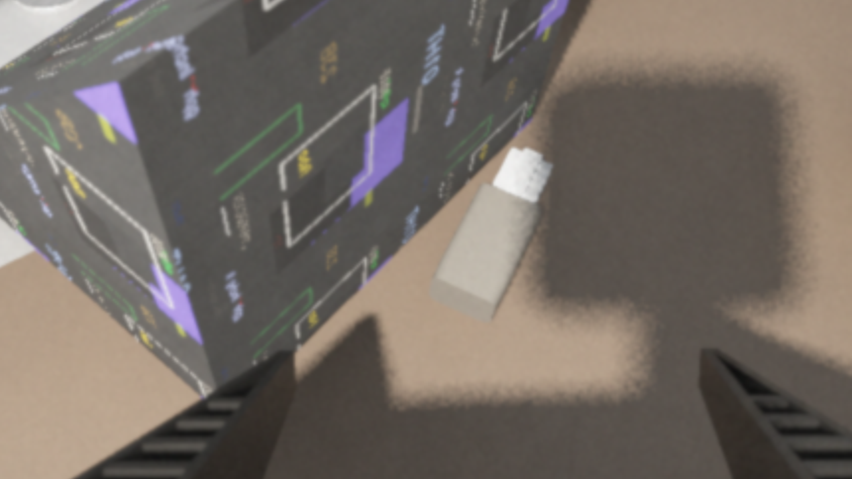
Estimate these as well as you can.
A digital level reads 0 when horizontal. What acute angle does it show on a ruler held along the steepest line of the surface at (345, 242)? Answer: Approximately 90°
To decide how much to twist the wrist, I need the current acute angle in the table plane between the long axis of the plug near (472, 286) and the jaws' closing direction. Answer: Approximately 67°
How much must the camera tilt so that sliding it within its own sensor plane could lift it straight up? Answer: Approximately 60°
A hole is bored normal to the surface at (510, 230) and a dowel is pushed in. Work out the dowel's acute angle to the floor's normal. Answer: Approximately 1°
